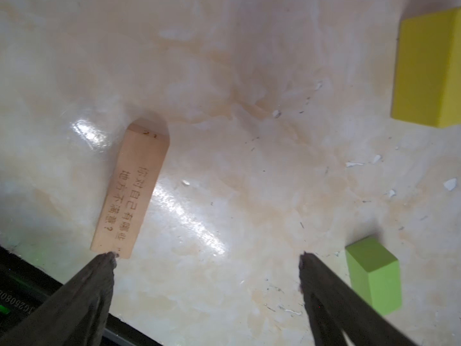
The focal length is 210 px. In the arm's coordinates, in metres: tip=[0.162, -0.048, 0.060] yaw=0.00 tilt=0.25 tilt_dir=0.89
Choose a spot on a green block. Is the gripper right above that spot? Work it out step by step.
Green block: at (376, 277)
Going straight down, the gripper lands at: (189, 203)
Error right in the picture: about 0.130 m
Error up in the picture: about -0.054 m
Picture right, in the arm's axes = (cos(yaw), sin(yaw)) = (cos(0.00), sin(0.00)) = (1.000, 0.000)
Picture up, in the arm's axes = (-sin(yaw), cos(yaw)) = (0.000, 1.000)
Move = error right * picture right + error up * picture up = 0.130 * (1.000, 0.000) + (-0.054) * (0.000, 1.000) = (0.130, -0.054) m
Target = tip + move = (0.162, -0.048) + (0.130, -0.054) = (0.292, -0.102) m
Distance to move = sqrt(0.130^2 + (-0.054)^2) = 0.141 m
Lined up (within 0.02 m)? 0.141 >= 0.02, so no
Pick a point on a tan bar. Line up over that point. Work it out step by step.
Tan bar: at (132, 191)
Going straight down, the gripper lands at: (189, 203)
Error right in the picture: about -0.034 m
Error up in the picture: about 0.018 m
Picture right, in the arm's axes = (cos(yaw), sin(yaw)) = (cos(0.00), sin(0.00)) = (1.000, 0.000)
Picture up, in the arm's axes = (-sin(yaw), cos(yaw)) = (0.000, 1.000)
Move = error right * picture right + error up * picture up = -0.034 * (1.000, 0.000) + 0.018 * (0.000, 1.000) = (-0.034, 0.018) m
Target = tip + move = (0.162, -0.048) + (-0.034, 0.018) = (0.128, -0.030) m
Distance to move = sqrt((-0.034)^2 + 0.018^2) = 0.038 m
Lined up before the move (within 0.02 m)? 0.038 >= 0.02, so no
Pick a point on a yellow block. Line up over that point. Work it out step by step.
Yellow block: at (445, 67)
Going straight down, the gripper lands at: (189, 203)
Error right in the picture: about 0.134 m
Error up in the picture: about 0.080 m
Picture right, in the arm's axes = (cos(yaw), sin(yaw)) = (cos(0.00), sin(0.00)) = (1.000, 0.000)
Picture up, in the arm's axes = (-sin(yaw), cos(yaw)) = (0.000, 1.000)
Move = error right * picture right + error up * picture up = 0.134 * (1.000, 0.000) + 0.080 * (0.000, 1.000) = (0.134, 0.080) m
Target = tip + move = (0.162, -0.048) + (0.134, 0.080) = (0.296, 0.032) m
Distance to move = sqrt(0.134^2 + 0.080^2) = 0.156 m
Lined up before the move (within 0.02 m)? 0.156 >= 0.02, so no
